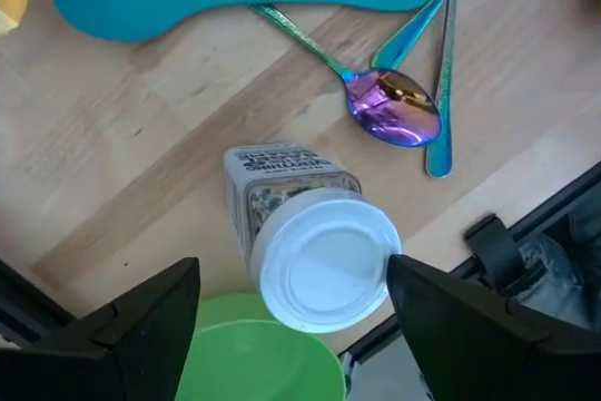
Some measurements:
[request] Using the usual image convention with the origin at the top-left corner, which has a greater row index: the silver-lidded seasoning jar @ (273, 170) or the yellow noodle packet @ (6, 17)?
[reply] the silver-lidded seasoning jar
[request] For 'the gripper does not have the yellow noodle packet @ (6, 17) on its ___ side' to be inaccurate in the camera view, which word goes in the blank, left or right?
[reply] left
